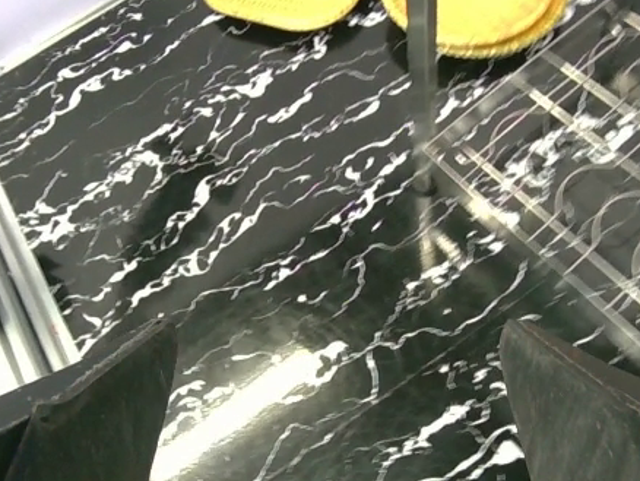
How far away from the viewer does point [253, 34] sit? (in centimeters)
I'd estimate 66.4 cm.
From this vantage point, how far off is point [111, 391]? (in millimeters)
110 mm.
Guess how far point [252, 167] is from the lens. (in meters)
Around 0.584 m.
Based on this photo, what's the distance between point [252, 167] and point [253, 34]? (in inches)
They're about 7.1 in apart.
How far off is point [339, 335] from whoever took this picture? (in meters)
Depth: 0.489 m.
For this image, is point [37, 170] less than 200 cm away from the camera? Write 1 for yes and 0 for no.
1
